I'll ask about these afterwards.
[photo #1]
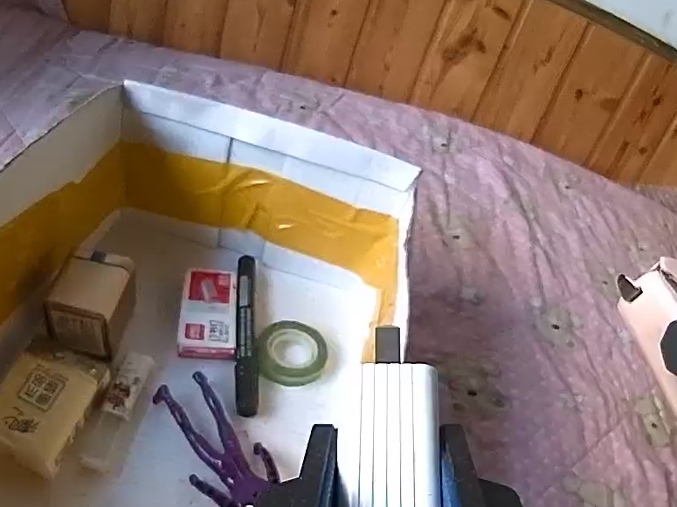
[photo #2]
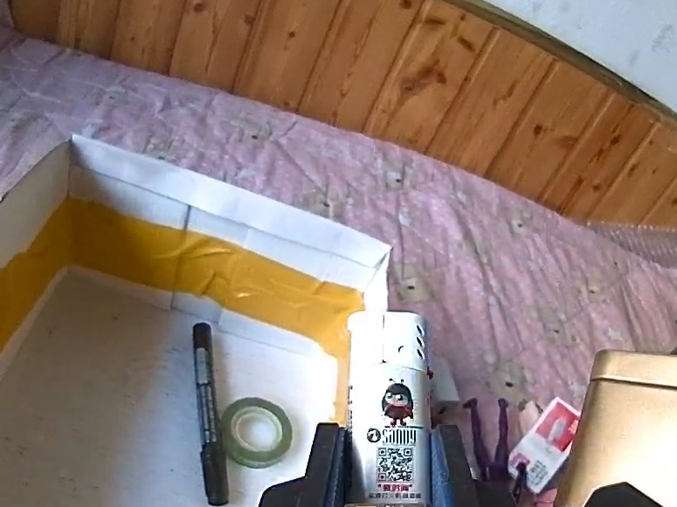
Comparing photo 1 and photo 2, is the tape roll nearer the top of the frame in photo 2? No.
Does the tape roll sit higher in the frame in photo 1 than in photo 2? Yes.
